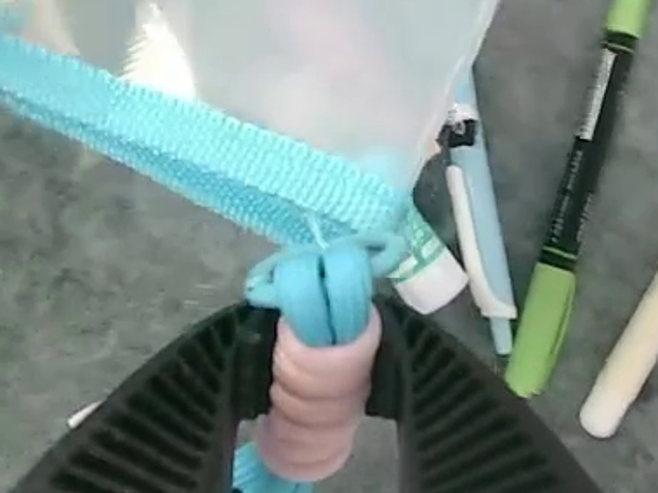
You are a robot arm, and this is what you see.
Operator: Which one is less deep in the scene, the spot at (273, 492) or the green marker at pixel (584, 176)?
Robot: The spot at (273, 492)
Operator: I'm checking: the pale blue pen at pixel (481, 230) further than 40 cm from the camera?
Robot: No
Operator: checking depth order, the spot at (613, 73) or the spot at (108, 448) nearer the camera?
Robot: The spot at (108, 448)
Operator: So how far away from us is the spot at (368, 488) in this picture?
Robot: 24.6 cm
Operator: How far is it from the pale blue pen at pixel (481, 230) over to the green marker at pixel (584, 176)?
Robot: 3.7 cm
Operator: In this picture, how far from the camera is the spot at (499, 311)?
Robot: 24.2 cm
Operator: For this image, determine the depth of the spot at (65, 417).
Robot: 23.9 cm
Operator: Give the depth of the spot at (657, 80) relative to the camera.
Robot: 24.5 cm
